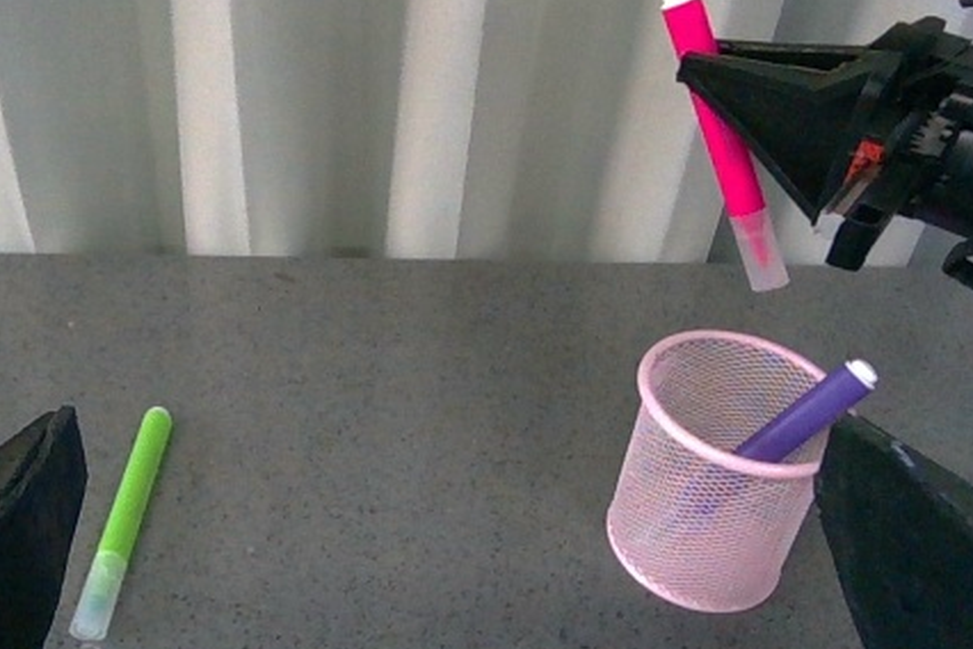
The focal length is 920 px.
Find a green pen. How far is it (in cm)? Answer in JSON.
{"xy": [115, 551], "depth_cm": 41.0}
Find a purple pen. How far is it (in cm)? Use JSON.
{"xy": [850, 382], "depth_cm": 36.8}
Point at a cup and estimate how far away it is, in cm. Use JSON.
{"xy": [704, 519], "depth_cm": 38.0}
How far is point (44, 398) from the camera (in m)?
0.516
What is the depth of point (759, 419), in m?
0.432
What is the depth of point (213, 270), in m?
0.642
